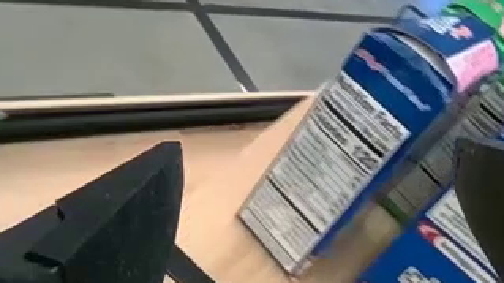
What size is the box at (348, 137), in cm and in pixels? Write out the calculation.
Actual span ≈ 14.1 cm
Edges: (256, 235), (462, 17)
Span in pixels = √((462 - 256)² + (235 - 17)²) = 300 px
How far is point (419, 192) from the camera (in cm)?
29.0
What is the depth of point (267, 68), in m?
1.791
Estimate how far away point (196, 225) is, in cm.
25.1
